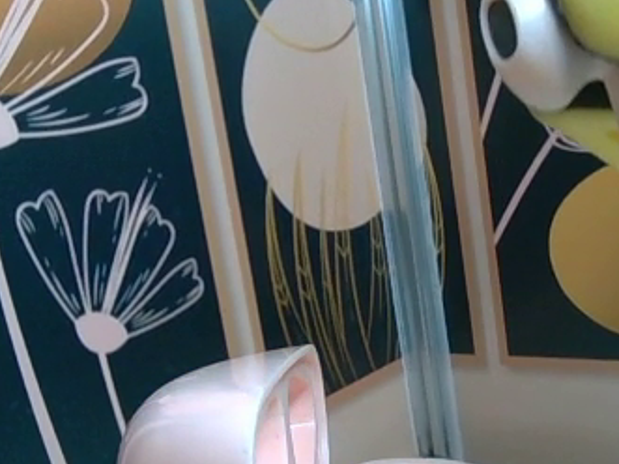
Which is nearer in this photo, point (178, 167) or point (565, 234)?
point (178, 167)

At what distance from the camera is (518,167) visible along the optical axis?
29.89 inches

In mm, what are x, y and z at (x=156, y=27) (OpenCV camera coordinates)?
(-121, -164, 633)

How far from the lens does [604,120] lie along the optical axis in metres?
0.085

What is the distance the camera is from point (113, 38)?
1.977 feet

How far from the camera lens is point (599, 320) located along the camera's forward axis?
725 millimetres

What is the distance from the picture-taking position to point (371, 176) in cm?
83.4

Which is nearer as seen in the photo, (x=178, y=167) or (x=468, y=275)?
(x=178, y=167)

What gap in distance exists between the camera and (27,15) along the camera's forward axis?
554mm

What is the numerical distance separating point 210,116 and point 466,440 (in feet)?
1.574

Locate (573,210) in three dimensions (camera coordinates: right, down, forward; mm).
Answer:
(267, -23, 727)

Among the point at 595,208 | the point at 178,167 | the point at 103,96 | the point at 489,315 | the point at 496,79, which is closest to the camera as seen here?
the point at 103,96

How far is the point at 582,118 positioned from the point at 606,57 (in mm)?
13

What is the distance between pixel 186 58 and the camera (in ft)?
2.143

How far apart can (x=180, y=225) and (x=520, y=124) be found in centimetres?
35.8

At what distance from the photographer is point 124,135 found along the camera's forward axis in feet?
1.977

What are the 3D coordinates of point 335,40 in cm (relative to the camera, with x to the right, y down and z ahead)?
(3.0, -20.0, 80.0)

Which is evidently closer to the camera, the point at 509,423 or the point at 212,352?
the point at 212,352

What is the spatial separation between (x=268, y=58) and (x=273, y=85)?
0.024 m

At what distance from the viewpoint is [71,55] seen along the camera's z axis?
576 mm

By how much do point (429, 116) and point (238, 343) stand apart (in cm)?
33.5

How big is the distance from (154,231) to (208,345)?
109 mm

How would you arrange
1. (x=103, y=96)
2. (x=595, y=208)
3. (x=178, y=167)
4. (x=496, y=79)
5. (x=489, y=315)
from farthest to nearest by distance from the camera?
(x=489, y=315) > (x=496, y=79) > (x=595, y=208) > (x=178, y=167) > (x=103, y=96)
